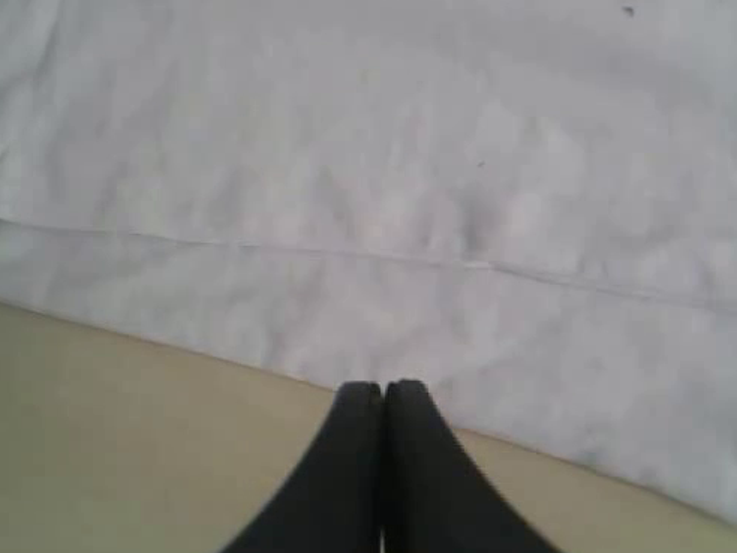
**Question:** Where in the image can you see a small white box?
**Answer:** small white box not found

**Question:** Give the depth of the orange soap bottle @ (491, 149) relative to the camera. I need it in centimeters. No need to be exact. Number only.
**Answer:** no orange soap bottle visible

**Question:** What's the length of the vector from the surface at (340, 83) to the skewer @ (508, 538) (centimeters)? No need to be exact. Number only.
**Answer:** not in frame

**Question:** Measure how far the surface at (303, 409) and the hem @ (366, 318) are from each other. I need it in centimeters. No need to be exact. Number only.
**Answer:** 3

